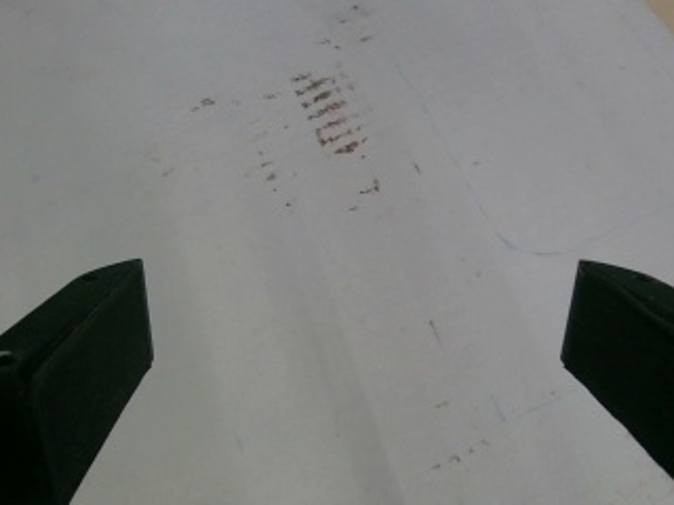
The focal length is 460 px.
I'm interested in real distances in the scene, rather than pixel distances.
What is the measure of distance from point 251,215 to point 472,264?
140mm

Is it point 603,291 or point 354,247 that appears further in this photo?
point 354,247

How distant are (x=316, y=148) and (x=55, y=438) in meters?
0.263

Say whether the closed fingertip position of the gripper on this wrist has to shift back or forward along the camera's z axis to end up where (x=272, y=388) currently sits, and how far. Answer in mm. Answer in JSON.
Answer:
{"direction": "forward", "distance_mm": 140}

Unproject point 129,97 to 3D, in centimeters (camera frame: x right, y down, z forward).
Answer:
(-14.5, -10.8, 31.1)

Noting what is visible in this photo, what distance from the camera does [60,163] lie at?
0.292 m

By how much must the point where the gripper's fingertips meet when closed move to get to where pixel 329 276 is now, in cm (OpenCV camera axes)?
(-0.8, 0.8, 16.3)

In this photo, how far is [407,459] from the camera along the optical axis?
0.244 m

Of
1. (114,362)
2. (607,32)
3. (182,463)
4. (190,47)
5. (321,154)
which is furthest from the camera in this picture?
(607,32)

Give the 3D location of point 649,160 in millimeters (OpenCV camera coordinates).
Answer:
(208, -61, 314)

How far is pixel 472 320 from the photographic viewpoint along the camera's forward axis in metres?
0.271

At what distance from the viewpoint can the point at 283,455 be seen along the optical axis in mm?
242

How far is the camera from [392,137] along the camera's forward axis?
31.0 centimetres

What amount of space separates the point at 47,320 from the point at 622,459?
0.937 feet

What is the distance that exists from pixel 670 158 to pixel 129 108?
368 millimetres

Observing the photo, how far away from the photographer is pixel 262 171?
29.7cm

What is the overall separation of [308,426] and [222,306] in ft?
0.275

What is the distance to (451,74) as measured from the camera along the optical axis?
0.330m

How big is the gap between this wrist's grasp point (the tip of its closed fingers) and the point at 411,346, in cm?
16.4

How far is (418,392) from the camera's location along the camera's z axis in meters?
0.256

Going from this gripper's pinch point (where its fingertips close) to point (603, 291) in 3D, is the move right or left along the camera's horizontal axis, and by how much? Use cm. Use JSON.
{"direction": "right", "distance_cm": 4.5}

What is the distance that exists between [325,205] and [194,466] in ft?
0.549

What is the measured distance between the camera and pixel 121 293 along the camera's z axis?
78 millimetres

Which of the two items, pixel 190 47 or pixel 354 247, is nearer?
pixel 354 247

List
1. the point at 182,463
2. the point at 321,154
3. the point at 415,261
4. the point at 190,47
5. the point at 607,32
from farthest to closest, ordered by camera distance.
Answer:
the point at 607,32 → the point at 190,47 → the point at 321,154 → the point at 415,261 → the point at 182,463

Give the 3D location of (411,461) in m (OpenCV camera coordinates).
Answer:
(0.039, 0.111, 0.244)

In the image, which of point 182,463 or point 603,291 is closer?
point 603,291
